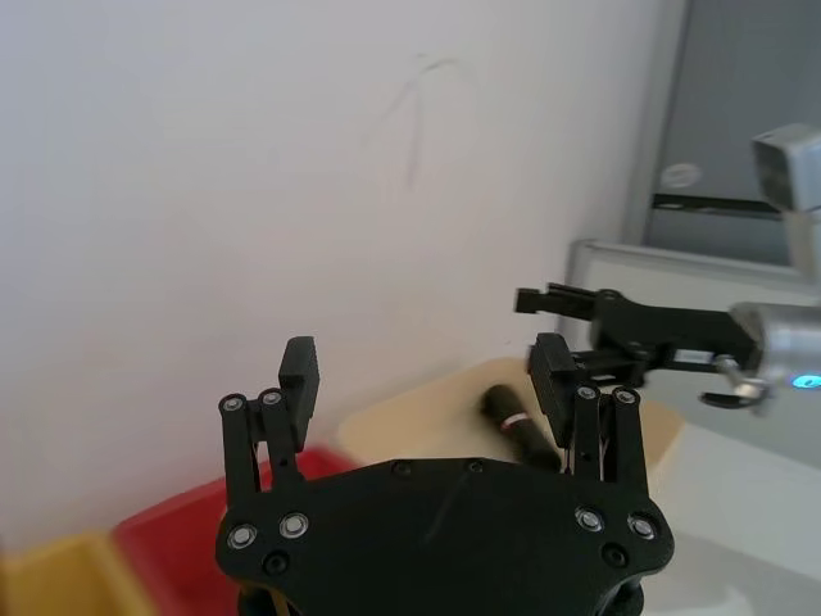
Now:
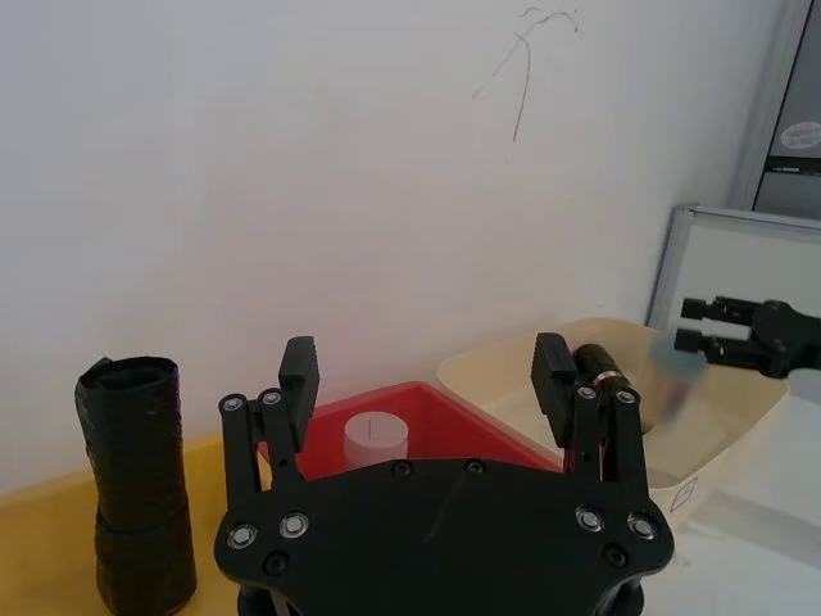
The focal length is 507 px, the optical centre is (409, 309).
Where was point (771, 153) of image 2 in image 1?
[656, 191]
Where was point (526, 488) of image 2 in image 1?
on the gripper
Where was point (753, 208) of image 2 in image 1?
[644, 243]
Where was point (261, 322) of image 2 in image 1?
[125, 396]
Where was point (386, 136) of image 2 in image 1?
[270, 184]
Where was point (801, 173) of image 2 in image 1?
[683, 210]
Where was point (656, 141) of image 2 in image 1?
[552, 182]
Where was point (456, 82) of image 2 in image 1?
[344, 127]
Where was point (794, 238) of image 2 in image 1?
[681, 271]
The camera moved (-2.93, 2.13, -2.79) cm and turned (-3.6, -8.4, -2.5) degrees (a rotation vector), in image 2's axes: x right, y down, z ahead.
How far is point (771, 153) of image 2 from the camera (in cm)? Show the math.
Same point in image 1: (656, 191)
Lens distortion: small
Without the rotation = (656, 191) rotated by (3.6, 8.4, 2.5) degrees = (768, 158)
Parallax in y = 158 - 153 = 5 px, too small to triangulate
Estimated depth ≈ 94.6 cm
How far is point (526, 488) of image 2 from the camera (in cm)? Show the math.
Same point in image 1: it moves with the camera, so can't triangulate
Estimated depth ≈ 11.9 cm
